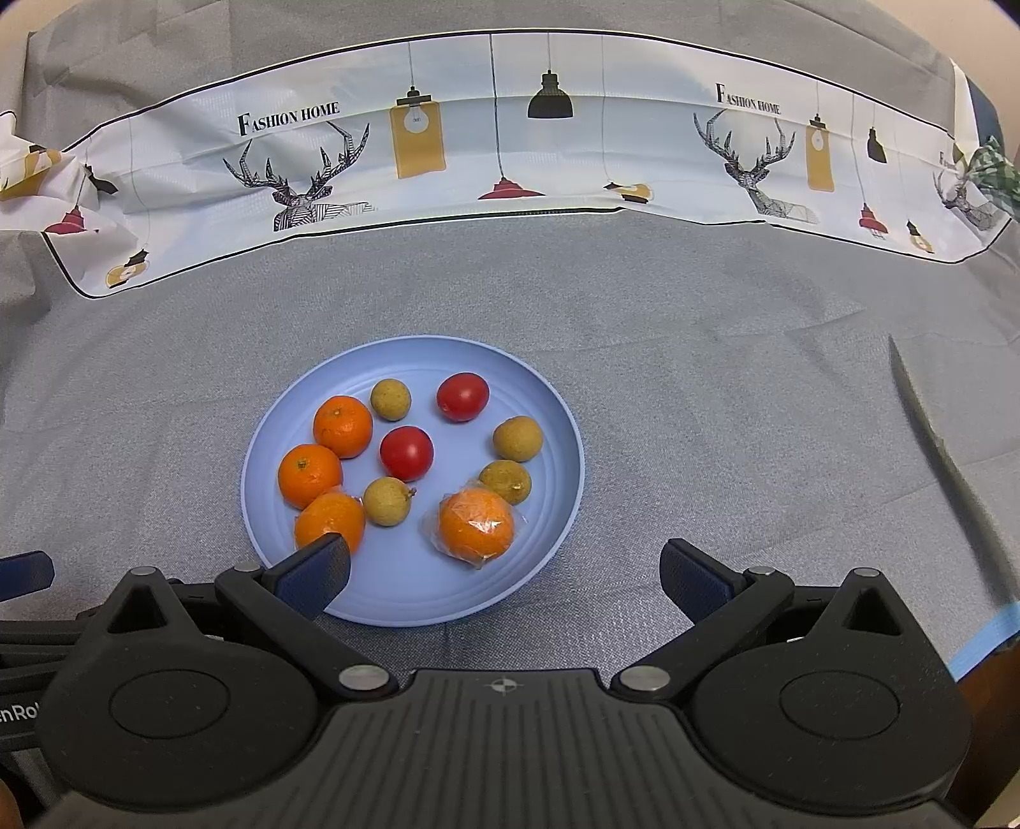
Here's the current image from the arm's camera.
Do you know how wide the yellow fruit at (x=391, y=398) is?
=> 27 mm
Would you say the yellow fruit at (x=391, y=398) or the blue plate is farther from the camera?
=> the yellow fruit
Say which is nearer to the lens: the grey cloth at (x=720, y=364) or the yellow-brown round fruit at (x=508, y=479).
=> the yellow-brown round fruit
